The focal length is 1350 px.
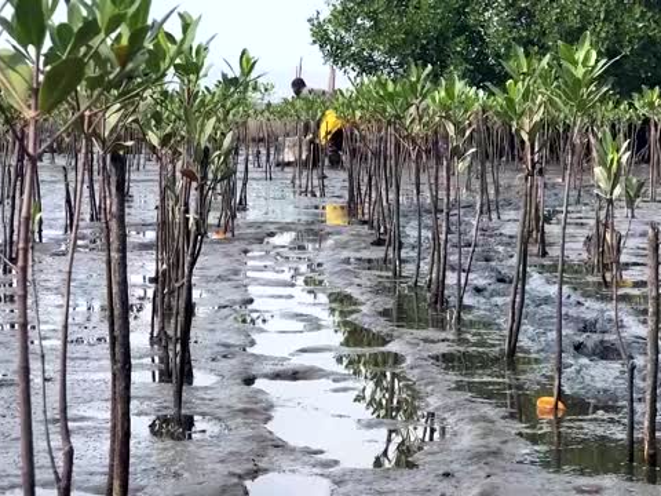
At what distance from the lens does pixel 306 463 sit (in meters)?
6.44

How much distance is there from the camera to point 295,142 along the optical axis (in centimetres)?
3240

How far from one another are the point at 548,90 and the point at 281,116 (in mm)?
23364

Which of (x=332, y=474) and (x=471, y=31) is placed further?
(x=471, y=31)

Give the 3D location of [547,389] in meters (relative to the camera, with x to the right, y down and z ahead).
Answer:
(1.30, 0.85, 8.12)

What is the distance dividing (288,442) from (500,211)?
14.5 meters

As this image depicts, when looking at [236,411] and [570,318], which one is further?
[570,318]

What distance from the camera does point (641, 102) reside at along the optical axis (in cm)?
2314

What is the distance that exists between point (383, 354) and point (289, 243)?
7601 millimetres

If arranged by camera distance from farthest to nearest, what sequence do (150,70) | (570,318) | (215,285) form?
(215,285) > (570,318) > (150,70)

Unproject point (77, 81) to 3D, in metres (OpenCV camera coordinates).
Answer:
(-0.62, -0.41, 3.30)

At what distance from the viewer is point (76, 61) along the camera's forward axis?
324 centimetres

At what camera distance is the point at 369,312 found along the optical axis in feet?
36.3

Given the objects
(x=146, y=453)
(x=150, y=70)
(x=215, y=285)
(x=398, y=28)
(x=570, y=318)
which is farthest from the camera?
(x=398, y=28)

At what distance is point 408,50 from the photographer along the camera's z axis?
30.0m

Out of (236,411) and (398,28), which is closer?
(236,411)

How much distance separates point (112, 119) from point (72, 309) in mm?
5697

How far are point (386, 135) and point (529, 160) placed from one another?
717 cm

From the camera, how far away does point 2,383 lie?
25.5 ft

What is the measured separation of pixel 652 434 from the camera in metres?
6.14

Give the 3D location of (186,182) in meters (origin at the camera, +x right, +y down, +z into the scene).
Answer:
(-0.80, -0.36, 7.47)

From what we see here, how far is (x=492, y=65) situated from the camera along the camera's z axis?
3011cm

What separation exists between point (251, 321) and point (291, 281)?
2.66 m
